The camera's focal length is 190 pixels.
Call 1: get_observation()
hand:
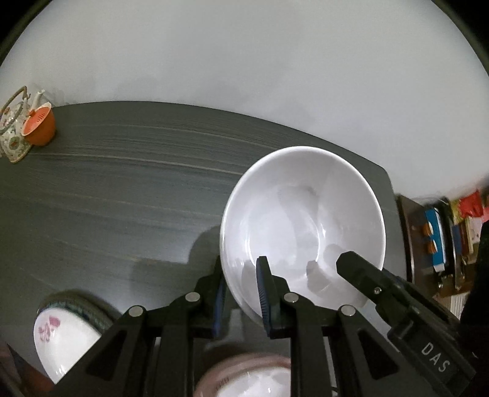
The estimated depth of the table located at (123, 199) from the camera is 22.7 centimeters.
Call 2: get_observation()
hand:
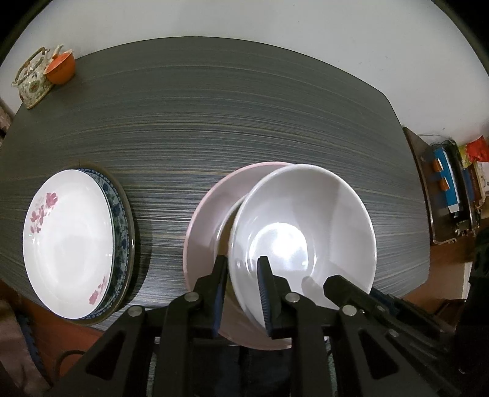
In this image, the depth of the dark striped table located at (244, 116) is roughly 24.9 centimeters.
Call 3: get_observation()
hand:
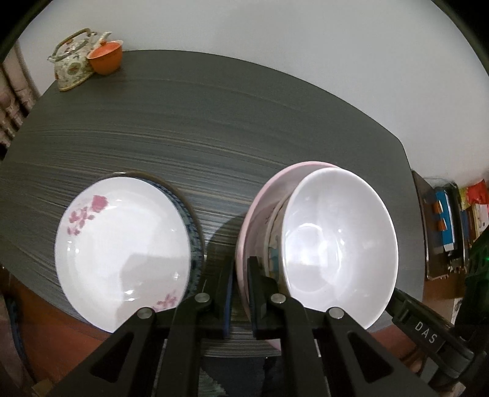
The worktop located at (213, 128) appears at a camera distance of 27.1 centimeters.
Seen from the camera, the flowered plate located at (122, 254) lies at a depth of 17.8 centimeters.
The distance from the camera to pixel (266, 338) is 6.4 centimeters.
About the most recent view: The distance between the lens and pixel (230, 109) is 29.1 centimeters.
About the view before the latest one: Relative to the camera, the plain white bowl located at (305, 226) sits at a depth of 15.2 centimeters.
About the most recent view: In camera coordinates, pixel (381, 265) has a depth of 12.3 centimeters.
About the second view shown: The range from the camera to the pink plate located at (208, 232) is 13.1 centimeters.
